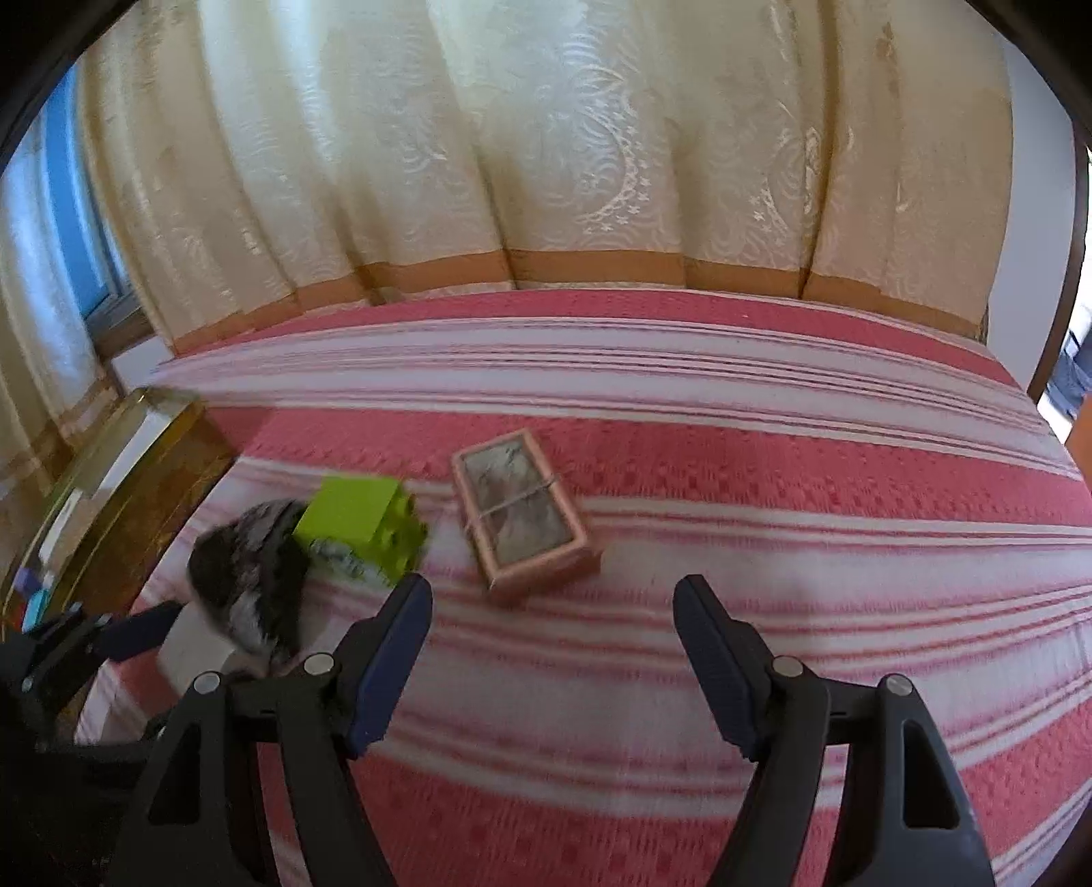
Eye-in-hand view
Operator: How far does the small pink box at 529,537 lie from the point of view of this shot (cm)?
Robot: Looks like 14.6 cm.
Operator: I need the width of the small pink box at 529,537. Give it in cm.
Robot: Close to 4.0 cm.
